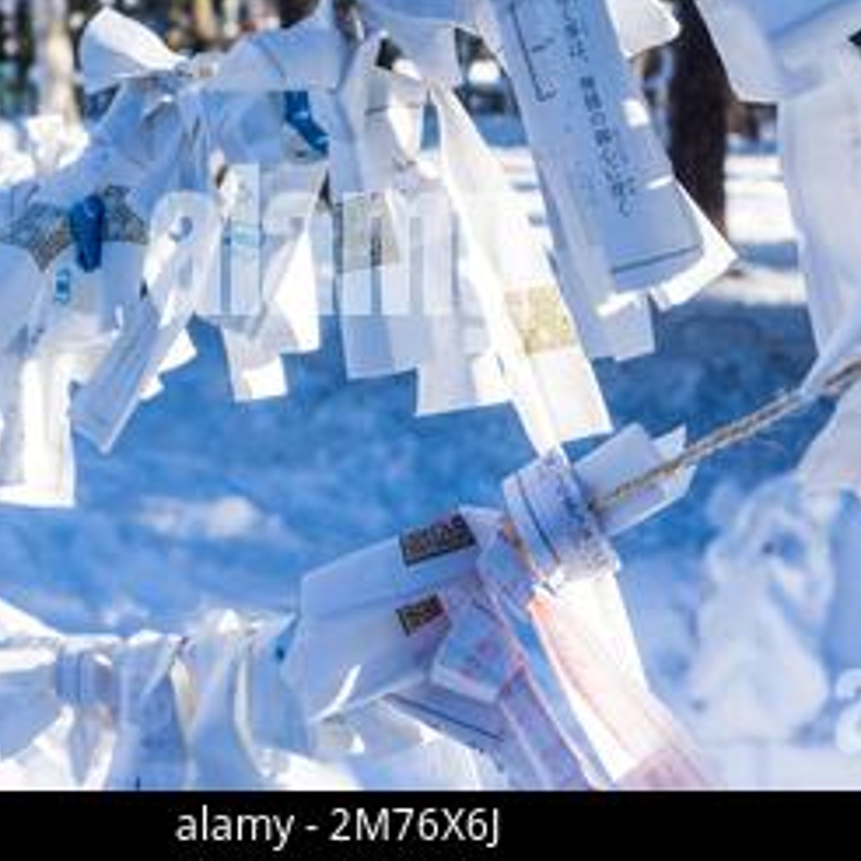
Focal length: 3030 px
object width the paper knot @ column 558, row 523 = 27 millimeters
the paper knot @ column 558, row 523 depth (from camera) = 1102 millimeters
